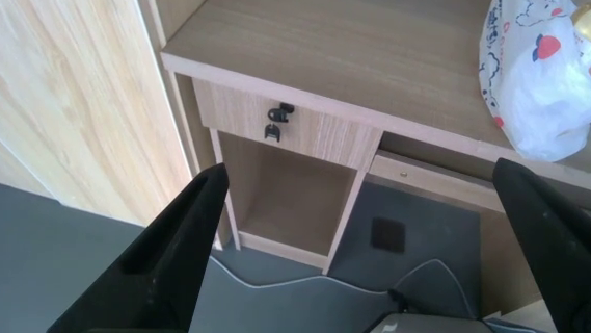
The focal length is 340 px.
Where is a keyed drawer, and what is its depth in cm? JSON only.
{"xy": [321, 135], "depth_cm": 53.2}
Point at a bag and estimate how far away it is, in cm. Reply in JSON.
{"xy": [545, 99], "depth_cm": 37.7}
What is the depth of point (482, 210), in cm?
122.1
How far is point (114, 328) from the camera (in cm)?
7.1
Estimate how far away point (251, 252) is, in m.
1.067
